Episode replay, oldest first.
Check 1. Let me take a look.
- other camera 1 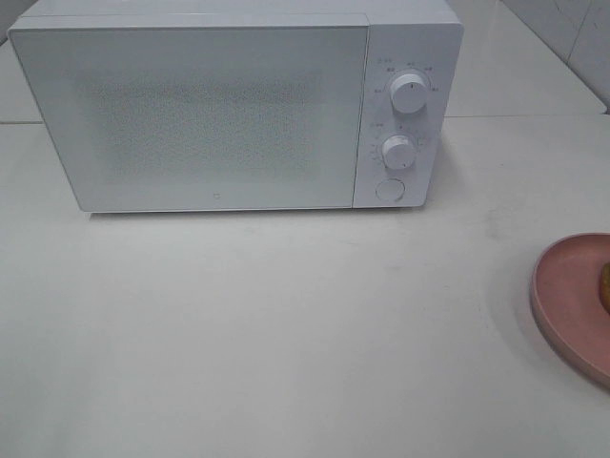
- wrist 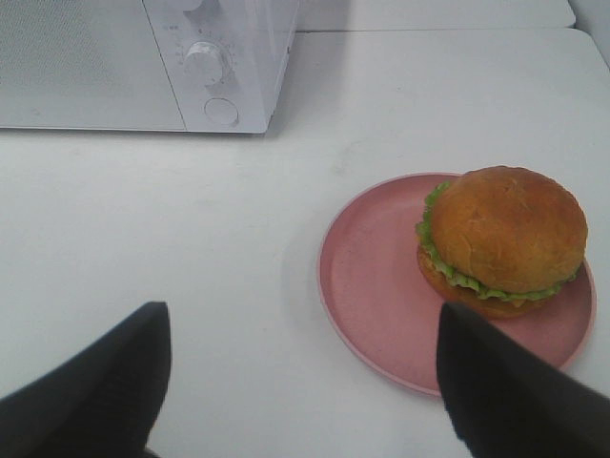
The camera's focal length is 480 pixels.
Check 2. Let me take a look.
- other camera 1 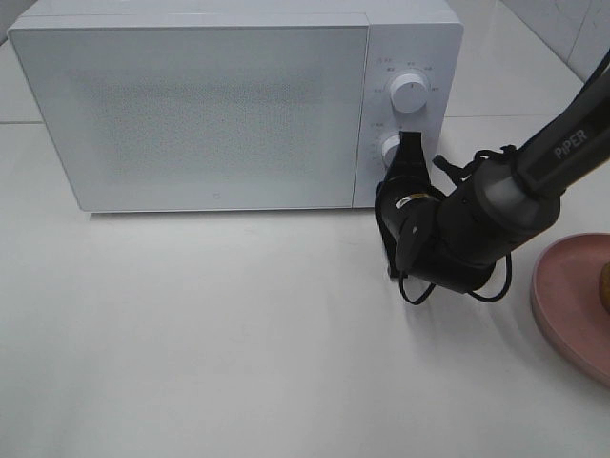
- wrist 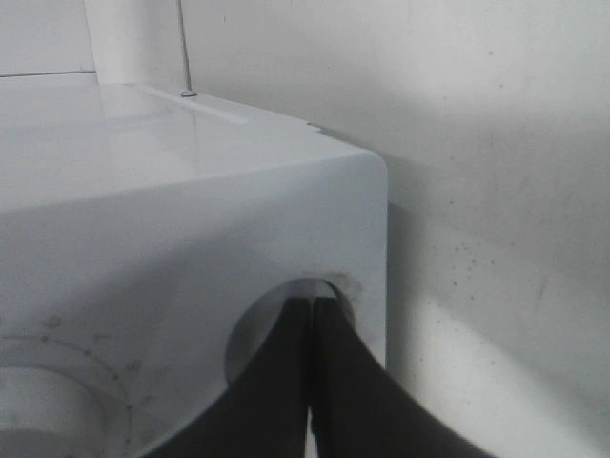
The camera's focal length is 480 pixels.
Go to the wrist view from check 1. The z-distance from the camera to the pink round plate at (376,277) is 41 cm.
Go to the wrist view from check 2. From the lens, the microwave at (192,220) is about 10 cm away.
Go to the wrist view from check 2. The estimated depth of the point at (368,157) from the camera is 12 cm.
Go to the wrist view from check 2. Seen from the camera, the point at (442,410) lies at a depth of 14 cm.
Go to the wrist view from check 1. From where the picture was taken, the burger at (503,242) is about 31 cm away.
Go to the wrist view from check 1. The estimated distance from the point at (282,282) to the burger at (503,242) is 19 cm.
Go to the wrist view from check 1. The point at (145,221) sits 48 cm from the camera.
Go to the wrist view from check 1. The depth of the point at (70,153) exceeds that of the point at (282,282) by 14 cm.
